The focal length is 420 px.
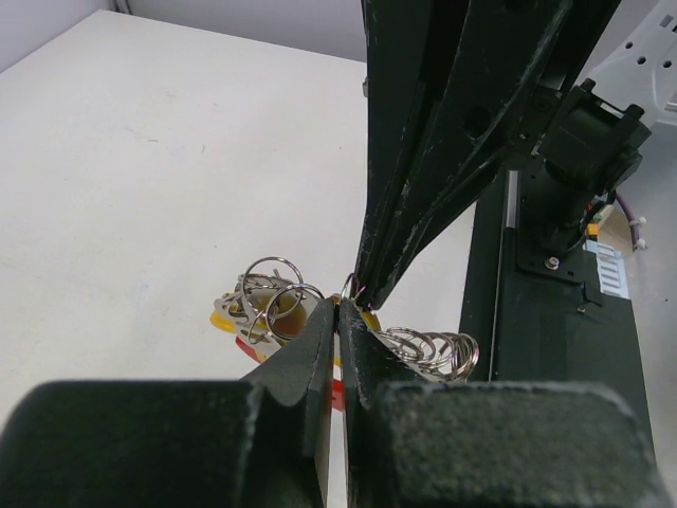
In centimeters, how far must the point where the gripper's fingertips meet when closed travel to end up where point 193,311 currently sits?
27.5

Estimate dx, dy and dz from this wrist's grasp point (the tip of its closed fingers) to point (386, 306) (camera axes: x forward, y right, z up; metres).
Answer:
(0.256, 0.046, -0.027)

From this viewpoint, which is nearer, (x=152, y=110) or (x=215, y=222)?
(x=215, y=222)

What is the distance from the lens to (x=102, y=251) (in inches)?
16.59

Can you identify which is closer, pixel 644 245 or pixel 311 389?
pixel 311 389

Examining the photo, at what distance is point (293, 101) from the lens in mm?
599

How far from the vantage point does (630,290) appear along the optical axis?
0.427m

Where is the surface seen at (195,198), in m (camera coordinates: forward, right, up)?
(0.474, -0.167, 0.071)

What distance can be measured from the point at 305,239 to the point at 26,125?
0.410 meters

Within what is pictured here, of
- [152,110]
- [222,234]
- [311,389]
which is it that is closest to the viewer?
[311,389]

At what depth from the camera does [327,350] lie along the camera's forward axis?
9.9 cm

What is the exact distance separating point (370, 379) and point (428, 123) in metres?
0.081

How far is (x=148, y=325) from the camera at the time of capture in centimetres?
37.5

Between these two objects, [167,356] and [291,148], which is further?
[291,148]

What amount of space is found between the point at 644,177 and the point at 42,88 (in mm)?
834

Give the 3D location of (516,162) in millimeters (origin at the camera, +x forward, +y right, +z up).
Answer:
(162, 69, 38)

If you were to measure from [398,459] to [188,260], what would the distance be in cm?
41.9

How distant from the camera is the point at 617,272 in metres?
0.441

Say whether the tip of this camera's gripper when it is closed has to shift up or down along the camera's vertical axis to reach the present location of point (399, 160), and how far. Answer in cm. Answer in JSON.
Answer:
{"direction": "up", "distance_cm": 4.9}

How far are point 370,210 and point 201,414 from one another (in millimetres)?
118

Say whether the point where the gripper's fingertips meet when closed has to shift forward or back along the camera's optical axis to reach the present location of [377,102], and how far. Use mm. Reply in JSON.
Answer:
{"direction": "back", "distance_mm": 23}

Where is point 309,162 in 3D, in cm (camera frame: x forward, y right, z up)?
(52.2, -4.0, 12.3)

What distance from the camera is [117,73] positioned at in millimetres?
618

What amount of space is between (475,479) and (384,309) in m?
0.377

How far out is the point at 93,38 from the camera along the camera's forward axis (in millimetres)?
674

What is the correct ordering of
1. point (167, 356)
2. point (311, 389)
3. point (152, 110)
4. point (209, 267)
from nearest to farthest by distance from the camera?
point (311, 389)
point (167, 356)
point (209, 267)
point (152, 110)

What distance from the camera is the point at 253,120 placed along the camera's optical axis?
1.865 ft
